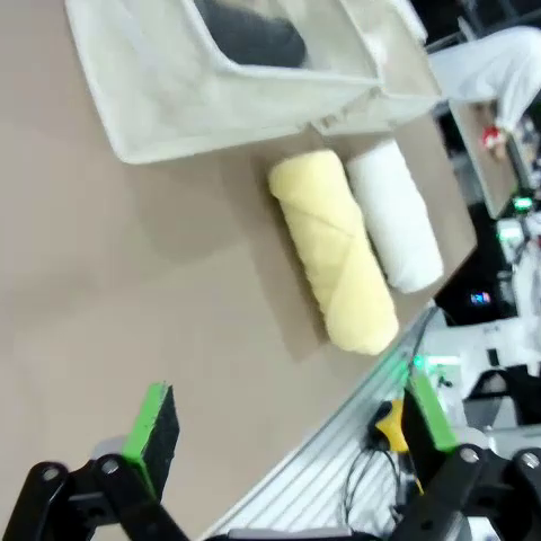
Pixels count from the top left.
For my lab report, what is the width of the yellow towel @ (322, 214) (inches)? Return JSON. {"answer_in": 2.8}
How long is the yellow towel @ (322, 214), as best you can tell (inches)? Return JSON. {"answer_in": 8.7}
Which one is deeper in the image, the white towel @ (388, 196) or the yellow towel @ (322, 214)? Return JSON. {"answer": "white towel"}
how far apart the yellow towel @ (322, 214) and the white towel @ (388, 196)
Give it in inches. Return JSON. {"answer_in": 6.5}
